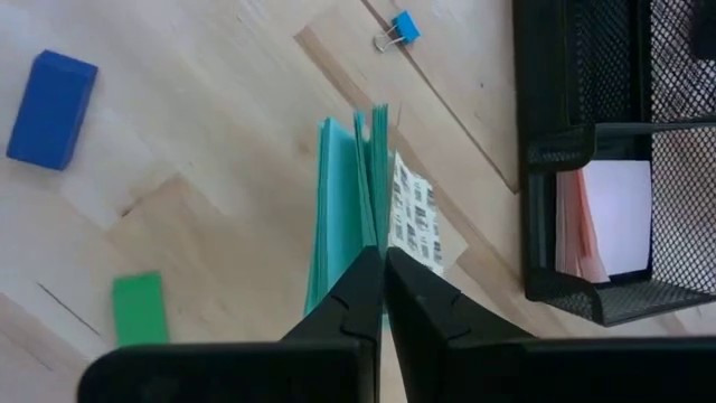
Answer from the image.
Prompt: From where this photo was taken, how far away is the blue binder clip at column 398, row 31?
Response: 201 millimeters

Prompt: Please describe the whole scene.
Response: A black gripper reaches over a light wooden surface and is at a bundle of teal paper-like sheets, with a white piece carrying dark printed marks beside it. A blue block, a green block and a blue binder clip lie around it. On the right is a black mesh organizer with pink and white paper in one compartment.

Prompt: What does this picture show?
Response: It shows a black gripper at a bundle of teal sheets on a wooden surface, with coloured blocks, a binder clip and a black mesh organizer nearby.

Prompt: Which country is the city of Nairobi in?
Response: Nairobi is in Kenya.

